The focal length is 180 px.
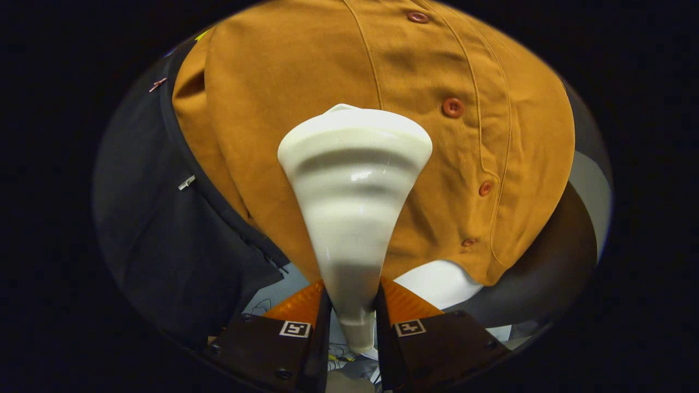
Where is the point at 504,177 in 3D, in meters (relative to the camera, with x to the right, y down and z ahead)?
(0.129, -0.026, 0.110)

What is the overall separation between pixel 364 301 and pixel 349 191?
0.279 feet

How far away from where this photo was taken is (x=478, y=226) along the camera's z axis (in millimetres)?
141

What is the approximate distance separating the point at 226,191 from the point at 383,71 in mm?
189

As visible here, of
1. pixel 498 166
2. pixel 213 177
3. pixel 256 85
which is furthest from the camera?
pixel 213 177

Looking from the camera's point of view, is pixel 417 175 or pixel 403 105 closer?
pixel 403 105

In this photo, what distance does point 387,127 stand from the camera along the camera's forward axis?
0.092 metres

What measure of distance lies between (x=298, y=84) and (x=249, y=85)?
0.037 meters

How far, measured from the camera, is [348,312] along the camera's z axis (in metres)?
0.104

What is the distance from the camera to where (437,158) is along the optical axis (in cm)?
11.4

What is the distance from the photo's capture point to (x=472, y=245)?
0.157 metres

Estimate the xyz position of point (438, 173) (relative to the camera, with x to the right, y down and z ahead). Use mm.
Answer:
(63, -26, 121)

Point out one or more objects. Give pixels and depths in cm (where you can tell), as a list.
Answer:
- mustard-orange buttoned shirt (338, 70): 7.9 cm
- dark navy zippered jacket (164, 218)

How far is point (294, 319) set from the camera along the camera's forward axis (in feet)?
0.242

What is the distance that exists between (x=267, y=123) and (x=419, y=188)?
124 millimetres

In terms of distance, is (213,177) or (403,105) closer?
(403,105)

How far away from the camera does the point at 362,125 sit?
0.091 m

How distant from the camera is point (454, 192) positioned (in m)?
0.126
